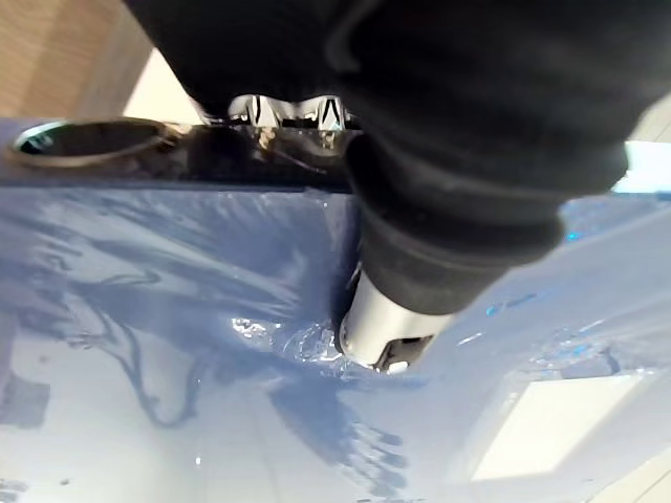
Prompt: Which has the larger distance to the camera, the surface at (259,454) or the surface at (86,191)?
Response: The surface at (259,454)

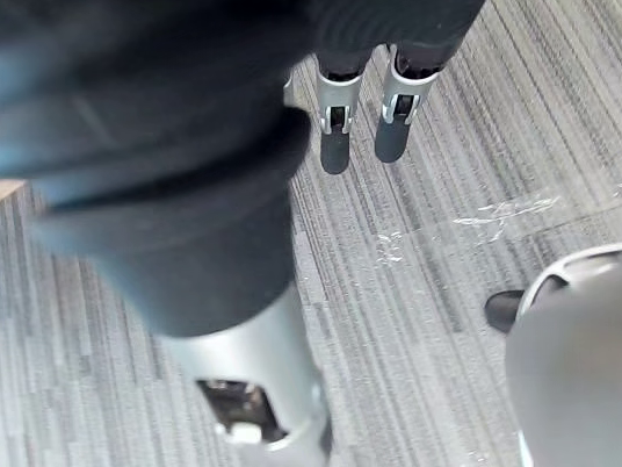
Prompt: Which has the larger distance to the camera, the surface at (516,72) or the surface at (145,94)?
Response: The surface at (516,72)

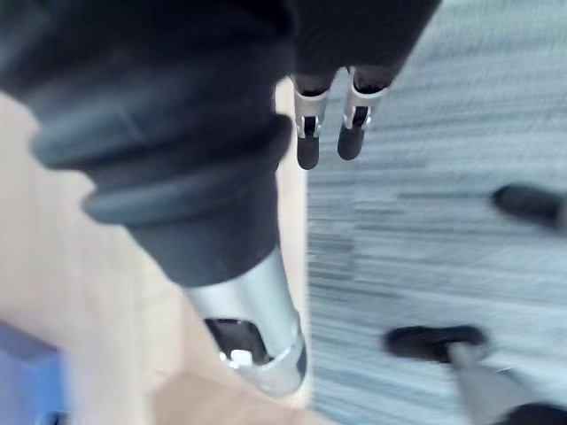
Prompt: Which has the larger distance to the camera, the surface at (565,240) or the surface at (237,216)?
Response: The surface at (565,240)

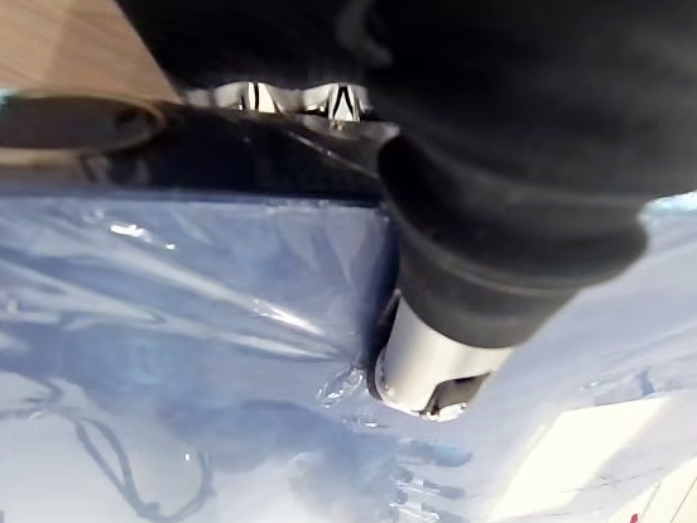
Prompt: Which has the larger distance to the camera, the surface at (15,510) or the surface at (264,517)?
Response: The surface at (264,517)

